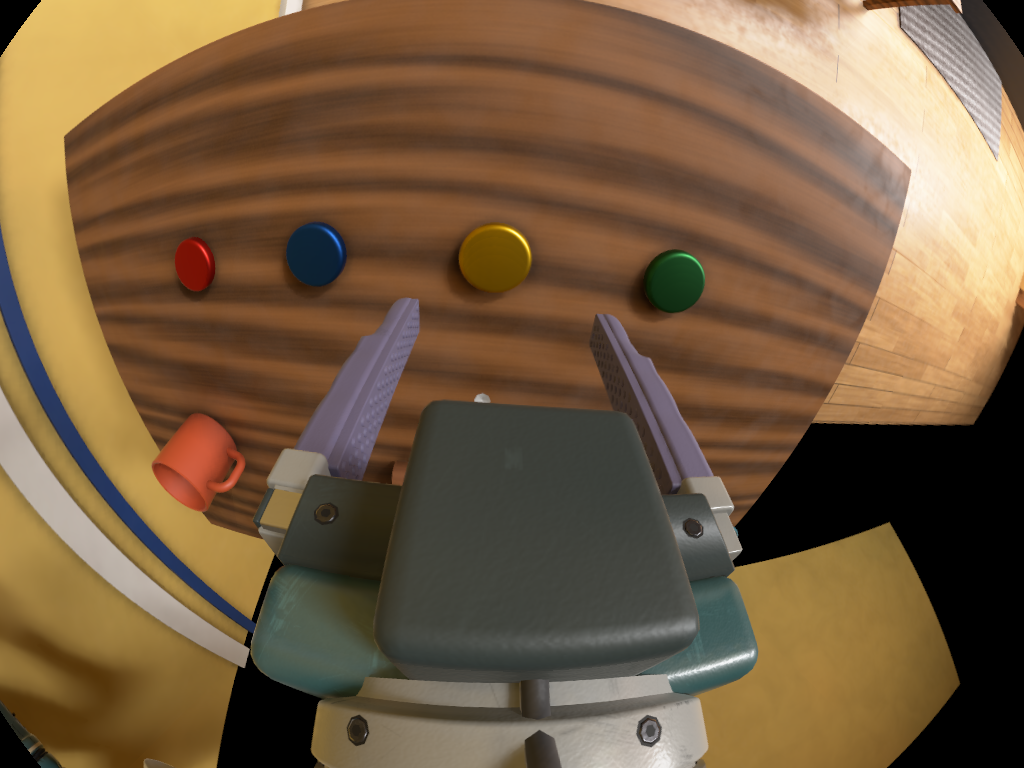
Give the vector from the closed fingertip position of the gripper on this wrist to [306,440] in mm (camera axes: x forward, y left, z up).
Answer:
(-85, 49, -43)

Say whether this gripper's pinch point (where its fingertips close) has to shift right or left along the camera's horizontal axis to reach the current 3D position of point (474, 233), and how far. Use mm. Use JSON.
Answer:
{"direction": "left", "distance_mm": 23}

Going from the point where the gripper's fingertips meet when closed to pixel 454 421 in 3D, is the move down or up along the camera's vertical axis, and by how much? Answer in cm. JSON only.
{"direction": "down", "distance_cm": 3.4}

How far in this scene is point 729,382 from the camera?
1.054 ft

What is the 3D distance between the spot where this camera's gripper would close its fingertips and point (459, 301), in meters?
0.12

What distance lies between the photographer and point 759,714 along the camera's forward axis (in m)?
1.46

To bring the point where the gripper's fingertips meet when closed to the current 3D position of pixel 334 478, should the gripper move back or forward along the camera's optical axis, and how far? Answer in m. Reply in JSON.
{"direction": "back", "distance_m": 0.104}

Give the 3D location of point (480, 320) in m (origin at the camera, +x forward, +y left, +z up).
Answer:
(0.283, 0.025, 0.050)

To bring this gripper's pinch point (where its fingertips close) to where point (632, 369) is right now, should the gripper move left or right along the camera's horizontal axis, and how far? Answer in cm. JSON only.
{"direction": "right", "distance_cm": 4.5}

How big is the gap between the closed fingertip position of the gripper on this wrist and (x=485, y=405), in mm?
120

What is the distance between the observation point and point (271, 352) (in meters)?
0.29

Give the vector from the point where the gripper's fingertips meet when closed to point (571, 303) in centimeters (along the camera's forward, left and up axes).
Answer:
(10.9, -4.8, 3.3)

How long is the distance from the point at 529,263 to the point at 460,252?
49 mm

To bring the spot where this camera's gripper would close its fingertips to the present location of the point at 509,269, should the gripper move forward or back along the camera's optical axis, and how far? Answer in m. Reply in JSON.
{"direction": "forward", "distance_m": 0.084}

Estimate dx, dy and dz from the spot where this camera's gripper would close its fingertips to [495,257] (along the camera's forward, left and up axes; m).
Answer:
(0.078, 0.009, 0.059)

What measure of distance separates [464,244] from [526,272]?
0.05 meters

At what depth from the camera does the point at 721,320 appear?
0.28 meters

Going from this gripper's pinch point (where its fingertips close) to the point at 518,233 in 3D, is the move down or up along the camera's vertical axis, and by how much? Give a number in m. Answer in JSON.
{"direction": "up", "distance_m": 0.074}

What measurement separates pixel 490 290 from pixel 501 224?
4.9 centimetres

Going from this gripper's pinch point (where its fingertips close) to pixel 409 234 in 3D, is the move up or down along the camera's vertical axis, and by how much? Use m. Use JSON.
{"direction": "up", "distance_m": 0.079}
